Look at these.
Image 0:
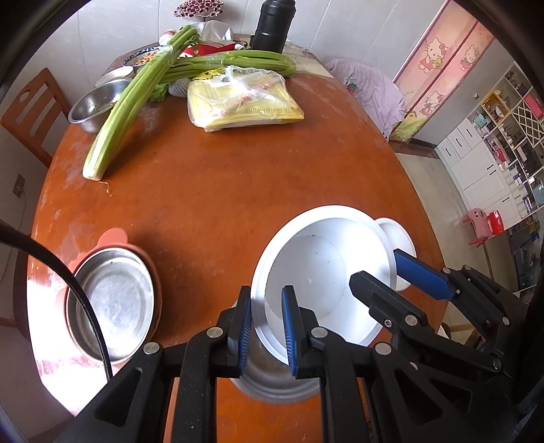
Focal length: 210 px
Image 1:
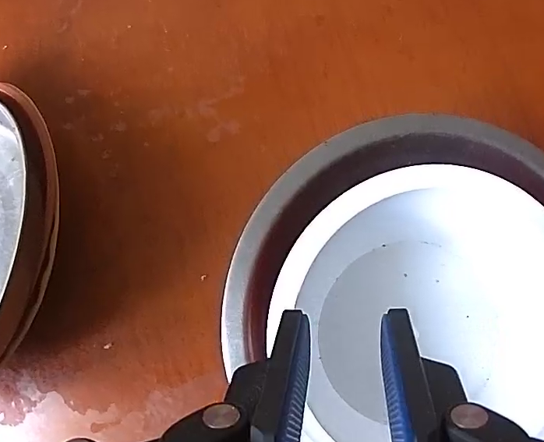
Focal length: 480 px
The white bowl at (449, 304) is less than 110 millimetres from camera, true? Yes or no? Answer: No
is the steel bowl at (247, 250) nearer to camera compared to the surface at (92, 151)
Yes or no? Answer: Yes
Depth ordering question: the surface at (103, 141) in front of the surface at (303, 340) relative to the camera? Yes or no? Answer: No
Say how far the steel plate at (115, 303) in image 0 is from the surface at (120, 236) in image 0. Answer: 83 millimetres
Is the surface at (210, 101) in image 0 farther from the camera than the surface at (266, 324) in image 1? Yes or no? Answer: Yes
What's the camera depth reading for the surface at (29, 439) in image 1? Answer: 183 millimetres
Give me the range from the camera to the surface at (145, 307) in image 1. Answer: 194 millimetres
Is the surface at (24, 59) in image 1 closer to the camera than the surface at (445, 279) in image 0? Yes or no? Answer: No
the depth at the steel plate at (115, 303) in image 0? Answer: 189 millimetres
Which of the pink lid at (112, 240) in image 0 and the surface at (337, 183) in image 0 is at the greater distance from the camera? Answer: The surface at (337, 183) in image 0
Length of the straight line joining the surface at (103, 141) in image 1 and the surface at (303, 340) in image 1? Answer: 146 millimetres
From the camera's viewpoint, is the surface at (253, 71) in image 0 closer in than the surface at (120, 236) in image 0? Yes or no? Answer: No
